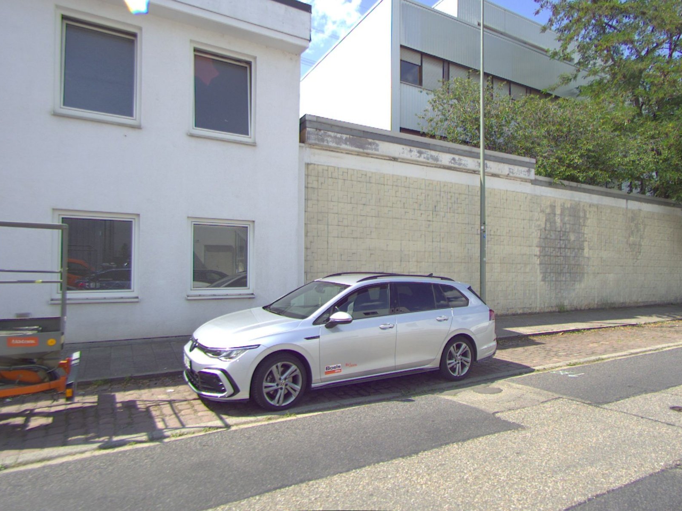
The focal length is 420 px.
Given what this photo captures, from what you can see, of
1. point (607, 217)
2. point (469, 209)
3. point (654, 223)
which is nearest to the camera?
point (469, 209)

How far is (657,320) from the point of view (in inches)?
481

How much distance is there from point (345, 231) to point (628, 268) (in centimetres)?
1191

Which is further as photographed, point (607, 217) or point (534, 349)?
point (607, 217)

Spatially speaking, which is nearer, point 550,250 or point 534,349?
point 534,349

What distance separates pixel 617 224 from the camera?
14.9 m

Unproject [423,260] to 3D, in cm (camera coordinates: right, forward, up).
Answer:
(210, 1060, -12)

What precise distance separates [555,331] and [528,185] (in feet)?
15.0

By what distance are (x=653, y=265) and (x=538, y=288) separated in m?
7.02

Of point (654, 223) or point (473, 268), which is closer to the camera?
point (473, 268)

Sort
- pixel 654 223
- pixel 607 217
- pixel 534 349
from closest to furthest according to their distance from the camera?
pixel 534 349 < pixel 607 217 < pixel 654 223

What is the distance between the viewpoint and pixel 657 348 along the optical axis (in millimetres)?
8119

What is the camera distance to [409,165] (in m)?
10.4

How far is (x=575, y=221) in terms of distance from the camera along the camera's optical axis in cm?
1366

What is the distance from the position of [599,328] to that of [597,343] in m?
2.37

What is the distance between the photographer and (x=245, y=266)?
812 cm

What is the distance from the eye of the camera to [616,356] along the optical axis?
287 inches

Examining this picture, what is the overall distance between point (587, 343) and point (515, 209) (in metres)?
4.75

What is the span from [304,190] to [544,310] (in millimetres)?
8504

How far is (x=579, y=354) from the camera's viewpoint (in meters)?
7.46

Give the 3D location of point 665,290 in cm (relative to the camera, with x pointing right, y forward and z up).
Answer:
(1295, 1653, -134)

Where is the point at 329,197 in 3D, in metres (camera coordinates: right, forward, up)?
(-0.25, 9.32, 1.23)

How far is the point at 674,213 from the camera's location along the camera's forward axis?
16911 mm
